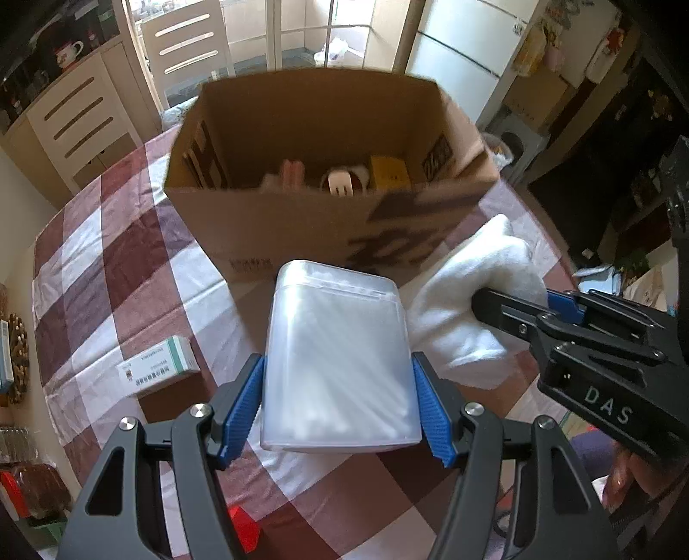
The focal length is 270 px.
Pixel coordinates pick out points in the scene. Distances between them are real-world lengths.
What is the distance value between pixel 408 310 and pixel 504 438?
90 millimetres

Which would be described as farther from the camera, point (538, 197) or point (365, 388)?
point (538, 197)

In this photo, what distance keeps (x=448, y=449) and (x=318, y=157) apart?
31.3 cm

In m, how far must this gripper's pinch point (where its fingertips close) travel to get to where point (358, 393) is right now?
0.037

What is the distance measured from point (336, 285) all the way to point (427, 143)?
0.219 meters

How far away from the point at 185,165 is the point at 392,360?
186 millimetres

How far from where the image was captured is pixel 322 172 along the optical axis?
1.040 ft

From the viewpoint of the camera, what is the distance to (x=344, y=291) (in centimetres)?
11.6

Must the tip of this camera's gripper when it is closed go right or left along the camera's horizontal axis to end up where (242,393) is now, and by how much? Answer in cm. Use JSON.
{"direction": "left", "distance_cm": 3.4}

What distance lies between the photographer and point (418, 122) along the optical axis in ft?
0.809

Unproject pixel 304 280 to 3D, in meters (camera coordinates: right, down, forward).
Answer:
(-0.014, -0.004, 0.112)

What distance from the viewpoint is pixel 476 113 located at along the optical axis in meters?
1.049

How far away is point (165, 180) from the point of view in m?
0.128

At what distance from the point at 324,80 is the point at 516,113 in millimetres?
1557

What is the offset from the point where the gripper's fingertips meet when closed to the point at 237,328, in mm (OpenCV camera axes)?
(-106, 7, 134)

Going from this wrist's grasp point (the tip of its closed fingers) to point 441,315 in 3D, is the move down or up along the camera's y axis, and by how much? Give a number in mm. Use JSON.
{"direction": "up", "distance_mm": 20}

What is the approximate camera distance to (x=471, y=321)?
0.440ft

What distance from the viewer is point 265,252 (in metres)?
0.218

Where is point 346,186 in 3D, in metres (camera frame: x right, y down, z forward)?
(0.009, -0.105, 0.259)

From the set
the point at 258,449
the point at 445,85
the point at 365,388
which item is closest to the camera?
the point at 365,388

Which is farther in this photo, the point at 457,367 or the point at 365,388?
the point at 457,367

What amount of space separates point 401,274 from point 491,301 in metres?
0.181

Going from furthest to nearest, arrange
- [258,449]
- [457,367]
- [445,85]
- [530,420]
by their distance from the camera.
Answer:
[445,85] > [530,420] > [258,449] > [457,367]

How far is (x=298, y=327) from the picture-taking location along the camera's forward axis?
0.101 metres

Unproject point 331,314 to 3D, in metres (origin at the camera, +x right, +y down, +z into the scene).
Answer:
(-0.003, 0.010, 0.108)

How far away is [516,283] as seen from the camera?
117mm

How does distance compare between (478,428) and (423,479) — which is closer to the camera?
(478,428)
